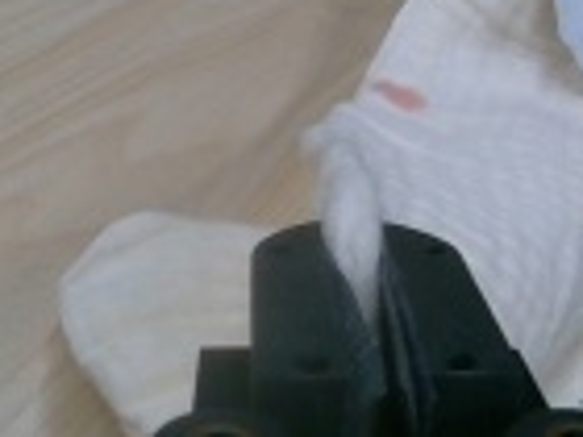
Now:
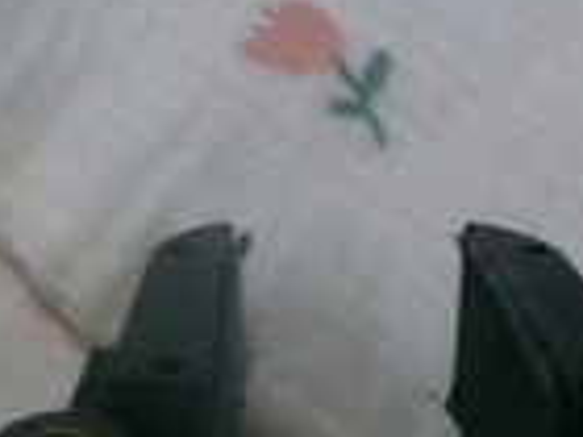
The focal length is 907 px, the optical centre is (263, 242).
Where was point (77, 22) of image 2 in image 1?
out of view
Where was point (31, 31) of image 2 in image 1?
out of view
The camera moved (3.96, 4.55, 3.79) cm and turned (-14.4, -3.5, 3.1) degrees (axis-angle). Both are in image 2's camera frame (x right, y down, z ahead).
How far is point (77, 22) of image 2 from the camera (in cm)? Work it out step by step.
In image 1: out of view, so can't triangulate
Estimated depth: about 14.1 cm
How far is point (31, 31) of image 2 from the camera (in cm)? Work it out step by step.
In image 1: out of view, so can't triangulate
Estimated depth: about 13.9 cm
